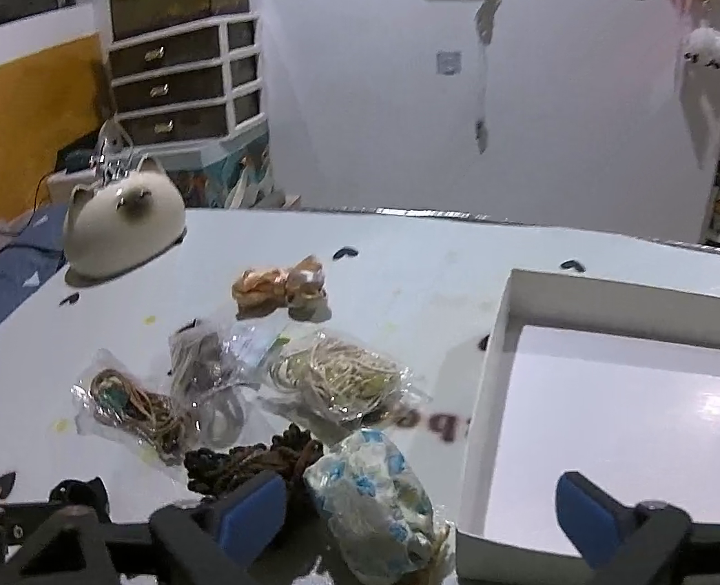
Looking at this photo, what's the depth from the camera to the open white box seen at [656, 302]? 40.2 centimeters
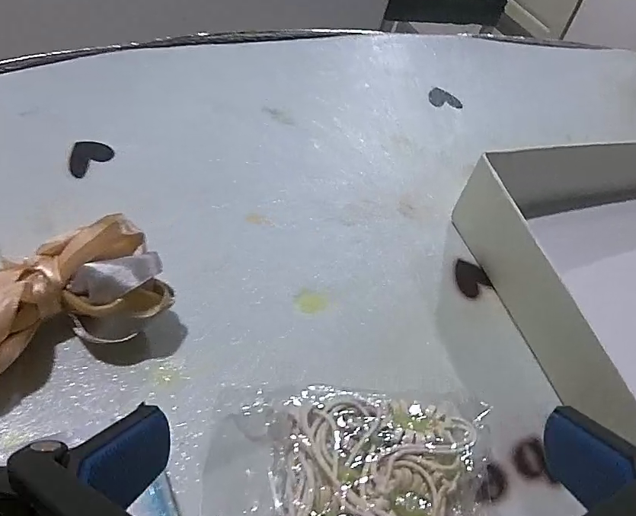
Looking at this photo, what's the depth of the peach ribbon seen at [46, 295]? 21.5 centimeters
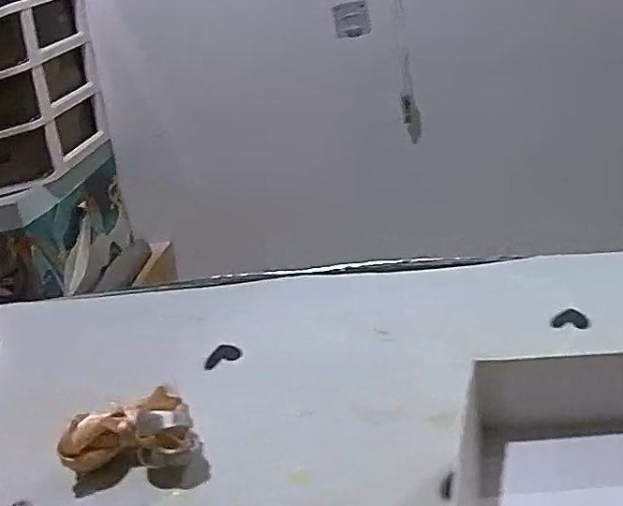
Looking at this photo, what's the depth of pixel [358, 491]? 37.0 centimeters
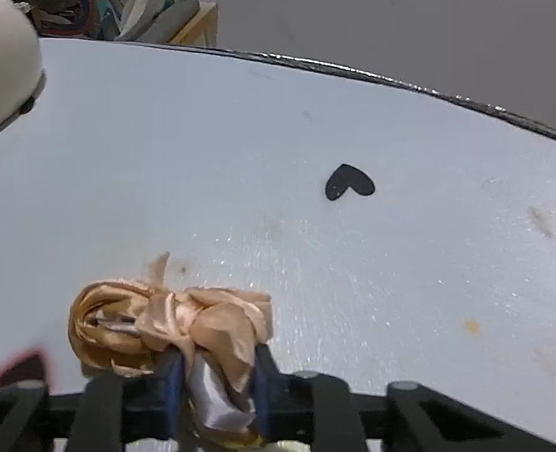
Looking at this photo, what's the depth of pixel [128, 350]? 14.9 centimeters
